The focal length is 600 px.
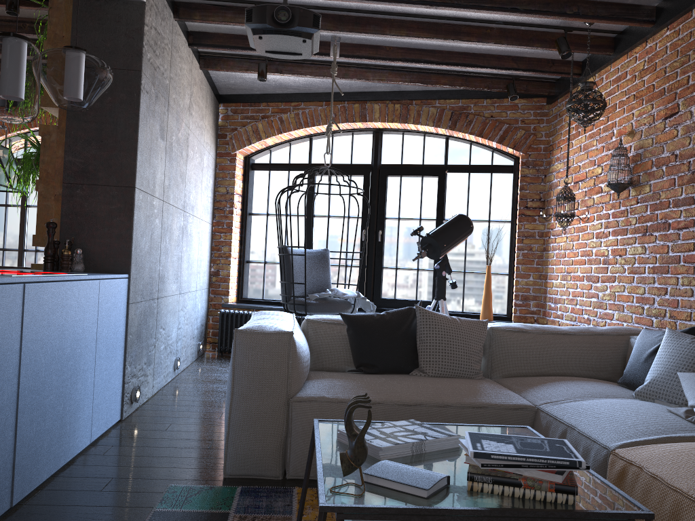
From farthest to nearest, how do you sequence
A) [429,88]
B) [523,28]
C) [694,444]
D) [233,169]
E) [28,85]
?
[233,169] > [429,88] > [523,28] > [28,85] > [694,444]

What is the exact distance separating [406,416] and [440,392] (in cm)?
23

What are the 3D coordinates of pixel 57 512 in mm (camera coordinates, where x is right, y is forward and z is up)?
(-1045, 2168, -894)

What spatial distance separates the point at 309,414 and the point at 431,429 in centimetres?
85

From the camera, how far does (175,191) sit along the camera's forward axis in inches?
177

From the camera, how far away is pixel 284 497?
239 cm

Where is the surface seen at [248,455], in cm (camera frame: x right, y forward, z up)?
(-42, 258, -82)

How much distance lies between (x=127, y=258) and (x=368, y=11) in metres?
2.32

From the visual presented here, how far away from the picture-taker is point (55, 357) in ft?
8.10

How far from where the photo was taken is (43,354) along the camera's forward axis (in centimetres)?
235

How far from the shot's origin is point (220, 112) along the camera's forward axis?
6411 millimetres

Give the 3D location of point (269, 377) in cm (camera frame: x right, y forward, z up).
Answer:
(-33, 259, -49)

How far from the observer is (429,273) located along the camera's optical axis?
43.5m

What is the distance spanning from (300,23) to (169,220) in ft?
5.95

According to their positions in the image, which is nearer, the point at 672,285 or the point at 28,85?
the point at 28,85

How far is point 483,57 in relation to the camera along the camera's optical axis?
484cm

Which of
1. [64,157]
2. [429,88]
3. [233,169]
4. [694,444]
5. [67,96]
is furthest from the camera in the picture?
[233,169]

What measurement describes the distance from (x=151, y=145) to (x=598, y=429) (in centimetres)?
296

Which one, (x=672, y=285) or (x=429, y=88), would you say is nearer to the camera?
(x=672, y=285)

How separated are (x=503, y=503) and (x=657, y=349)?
192 cm

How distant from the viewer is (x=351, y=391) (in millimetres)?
2740

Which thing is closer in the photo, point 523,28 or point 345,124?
point 523,28

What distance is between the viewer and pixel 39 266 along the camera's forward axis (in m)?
3.56
